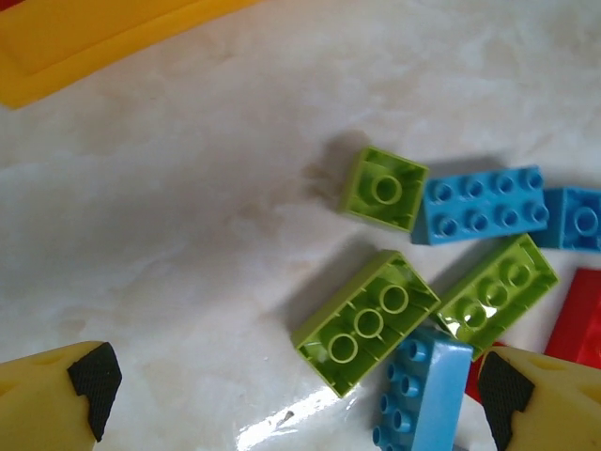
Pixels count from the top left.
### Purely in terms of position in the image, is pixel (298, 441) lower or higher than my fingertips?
lower

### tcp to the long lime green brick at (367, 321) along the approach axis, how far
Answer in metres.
0.068

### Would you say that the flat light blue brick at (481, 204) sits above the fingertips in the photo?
yes

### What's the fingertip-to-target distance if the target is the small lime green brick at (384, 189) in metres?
0.105

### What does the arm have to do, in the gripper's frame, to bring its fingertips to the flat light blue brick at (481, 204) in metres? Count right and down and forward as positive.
(0.088, -0.005, 0.095)

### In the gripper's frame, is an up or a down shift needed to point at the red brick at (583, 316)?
down

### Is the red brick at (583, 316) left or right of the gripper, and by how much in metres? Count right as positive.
0.150

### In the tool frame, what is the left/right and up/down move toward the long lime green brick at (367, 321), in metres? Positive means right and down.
(0.033, 0.043)

